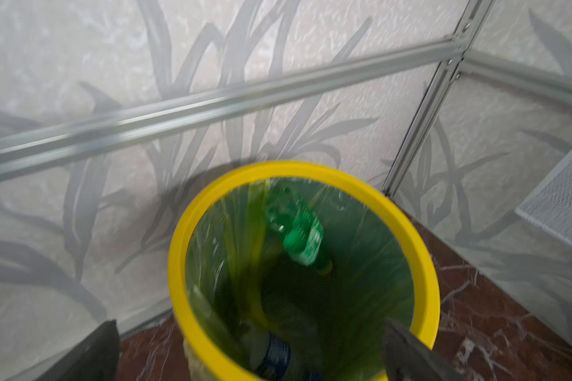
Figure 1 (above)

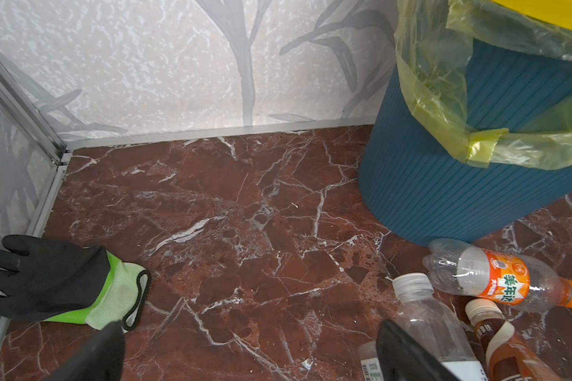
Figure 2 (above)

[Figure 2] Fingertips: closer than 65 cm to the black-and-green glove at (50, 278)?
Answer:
Yep.
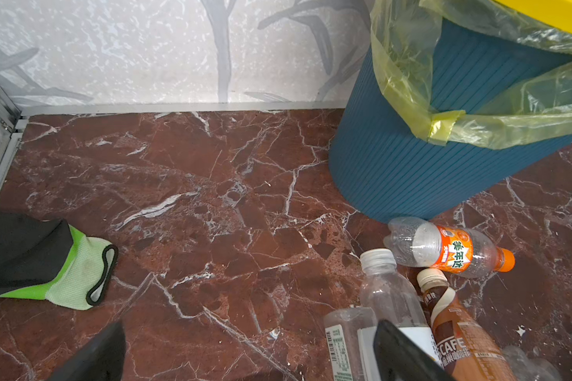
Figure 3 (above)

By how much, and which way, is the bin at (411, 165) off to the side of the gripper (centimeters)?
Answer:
18.9 cm right.
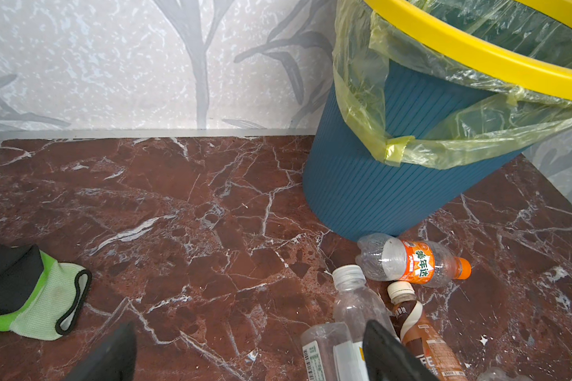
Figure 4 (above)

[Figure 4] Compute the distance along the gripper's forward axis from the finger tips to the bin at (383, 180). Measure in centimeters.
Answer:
Approx. 22.2 cm.
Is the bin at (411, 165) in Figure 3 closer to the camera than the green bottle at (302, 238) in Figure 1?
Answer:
Yep.
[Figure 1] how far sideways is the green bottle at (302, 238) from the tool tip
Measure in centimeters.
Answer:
7.9 cm right.
